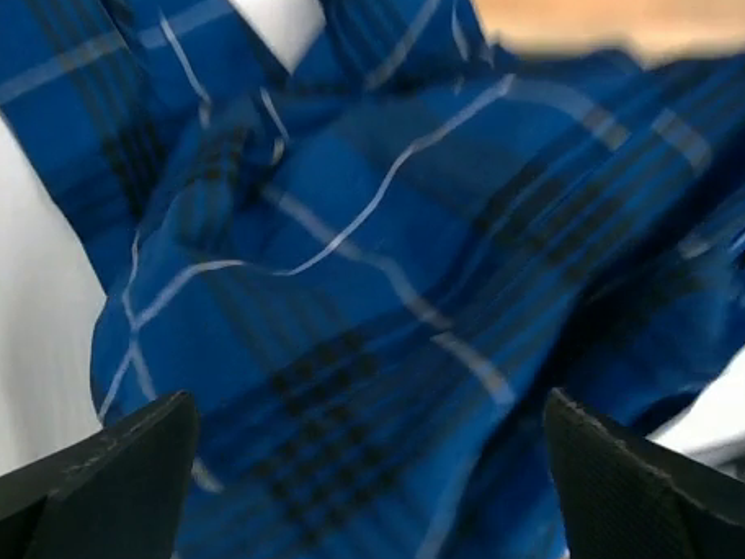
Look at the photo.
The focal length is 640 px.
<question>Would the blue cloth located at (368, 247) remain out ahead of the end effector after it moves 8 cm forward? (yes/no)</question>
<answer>yes</answer>
